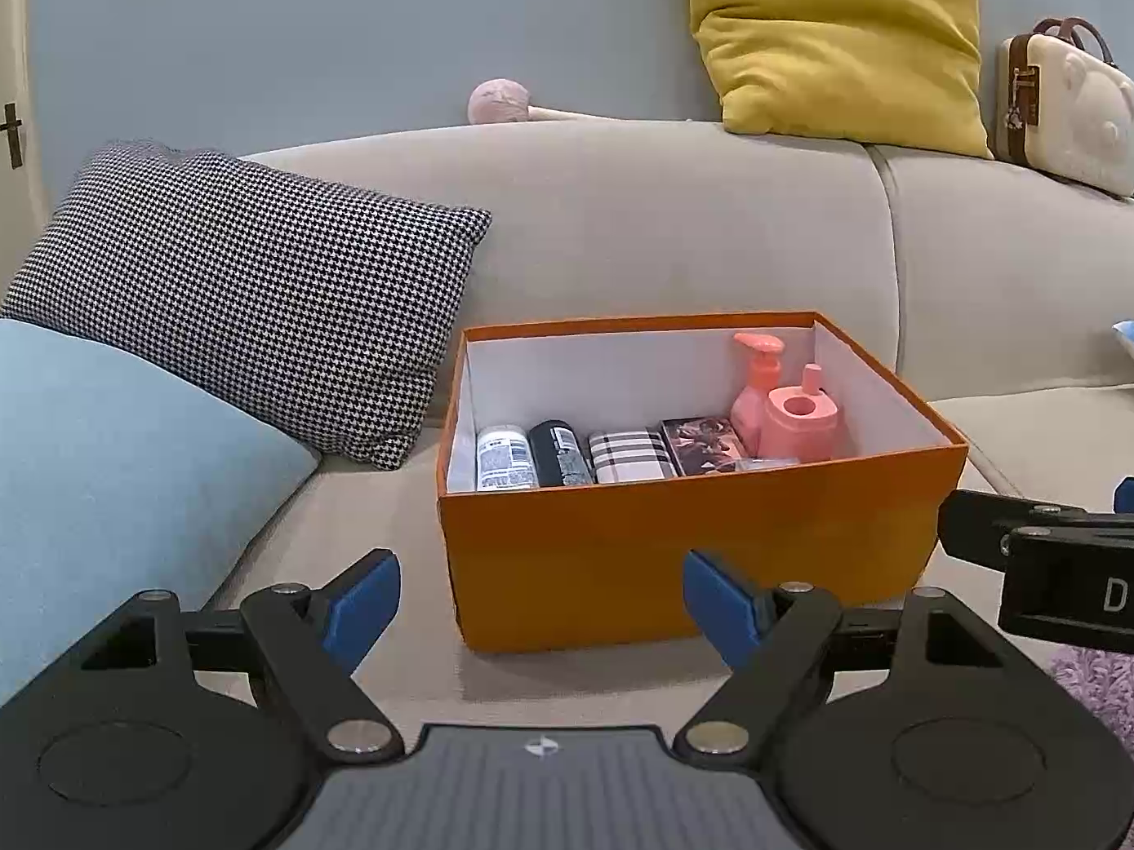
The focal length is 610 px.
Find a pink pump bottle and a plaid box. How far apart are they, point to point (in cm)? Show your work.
Pink pump bottle: at (754, 382), depth ≈ 45.6 cm
Plaid box: at (630, 456), depth ≈ 45.8 cm
Gap in the image plane ≈ 11.4 cm
Depth gap = 45.8 - 45.6 = 0.2 cm
Total distance = √(gap in the image plane² + depth gap²) = √(11.4² + 0.2²) = 11.4 cm
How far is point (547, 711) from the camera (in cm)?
29.9
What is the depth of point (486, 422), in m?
0.49
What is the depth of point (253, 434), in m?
0.46
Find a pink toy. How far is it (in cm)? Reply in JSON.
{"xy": [502, 102], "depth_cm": 66.6}
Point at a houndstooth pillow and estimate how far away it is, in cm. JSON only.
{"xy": [243, 294], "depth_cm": 48.2}
